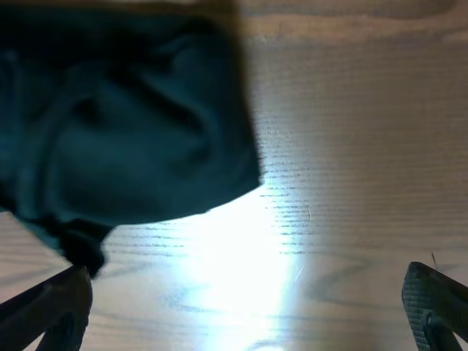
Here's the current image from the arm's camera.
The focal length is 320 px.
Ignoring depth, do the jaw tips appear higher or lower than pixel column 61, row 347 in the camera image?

The jaw tips are higher in the camera image.

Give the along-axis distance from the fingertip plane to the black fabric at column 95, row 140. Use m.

Depth-wise, along the approach, the black fabric at column 95, row 140 lies in front of the fingers by 0.143 m.

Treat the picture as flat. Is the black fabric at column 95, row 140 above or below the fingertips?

In the picture, the black fabric at column 95, row 140 is above the fingertips.

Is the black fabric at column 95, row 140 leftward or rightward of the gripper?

To bring the tool in line with the black fabric at column 95, row 140, nudge it left.

